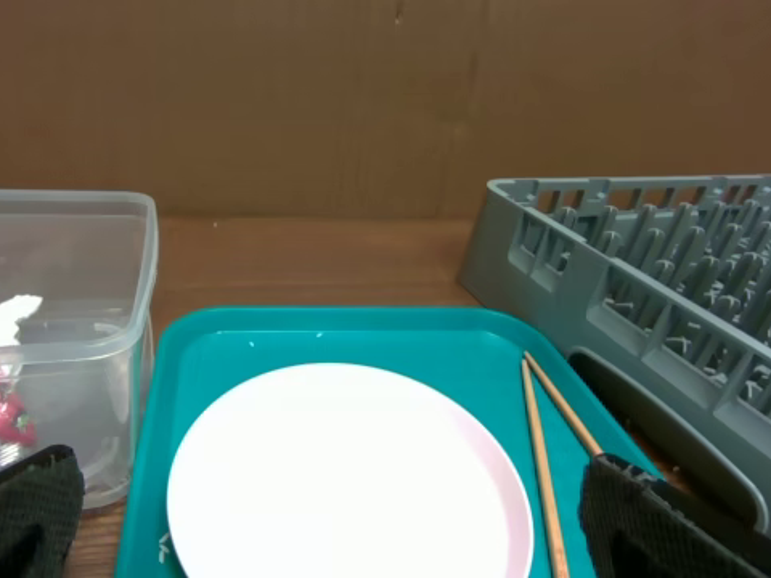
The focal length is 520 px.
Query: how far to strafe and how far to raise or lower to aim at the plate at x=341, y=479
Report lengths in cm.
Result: 0.4 centimetres right / 15.1 centimetres down.
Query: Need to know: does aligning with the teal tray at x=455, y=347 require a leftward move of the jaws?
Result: No.
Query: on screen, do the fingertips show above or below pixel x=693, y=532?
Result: Above.
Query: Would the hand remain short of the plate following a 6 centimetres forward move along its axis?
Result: Yes.
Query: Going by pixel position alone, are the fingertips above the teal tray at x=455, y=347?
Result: No.
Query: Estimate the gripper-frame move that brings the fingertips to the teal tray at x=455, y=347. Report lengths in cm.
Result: 9.7 centimetres right / 15.5 centimetres down / 28.8 centimetres forward.
